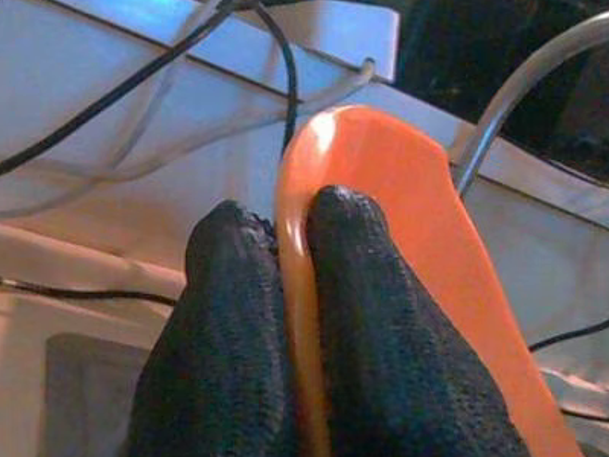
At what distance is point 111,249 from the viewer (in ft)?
1.541

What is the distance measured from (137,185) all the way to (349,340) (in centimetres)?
41.1

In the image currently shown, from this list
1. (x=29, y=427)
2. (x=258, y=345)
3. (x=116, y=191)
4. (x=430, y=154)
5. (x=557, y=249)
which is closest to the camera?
(x=258, y=345)

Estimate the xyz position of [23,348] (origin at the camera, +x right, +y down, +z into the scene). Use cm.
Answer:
(-17.5, 7.5, 37.6)

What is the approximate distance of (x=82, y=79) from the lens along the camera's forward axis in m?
0.401

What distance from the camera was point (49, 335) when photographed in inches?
15.72

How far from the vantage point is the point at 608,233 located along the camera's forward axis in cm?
66.3

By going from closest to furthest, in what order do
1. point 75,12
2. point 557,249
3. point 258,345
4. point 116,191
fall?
point 258,345, point 75,12, point 116,191, point 557,249

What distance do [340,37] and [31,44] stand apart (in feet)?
0.691

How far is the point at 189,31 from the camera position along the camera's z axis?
39.9 cm

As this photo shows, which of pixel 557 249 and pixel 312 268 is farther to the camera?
pixel 557 249

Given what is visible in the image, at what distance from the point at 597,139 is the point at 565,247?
0.116 metres

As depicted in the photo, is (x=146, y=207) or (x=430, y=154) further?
(x=146, y=207)

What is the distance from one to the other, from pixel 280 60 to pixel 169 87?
0.270ft

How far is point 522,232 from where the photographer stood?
616 millimetres

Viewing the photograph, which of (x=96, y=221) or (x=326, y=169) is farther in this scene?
(x=96, y=221)

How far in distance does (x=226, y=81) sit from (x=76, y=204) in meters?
0.143

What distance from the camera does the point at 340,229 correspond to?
0.273 feet

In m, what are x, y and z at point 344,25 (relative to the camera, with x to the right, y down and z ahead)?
(0.028, -0.143, 0.436)

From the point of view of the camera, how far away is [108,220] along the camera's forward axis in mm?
459

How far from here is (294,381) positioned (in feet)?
0.223

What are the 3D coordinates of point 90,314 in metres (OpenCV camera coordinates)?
(-0.157, 0.064, 0.446)

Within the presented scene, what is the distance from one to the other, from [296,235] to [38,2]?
36.4cm
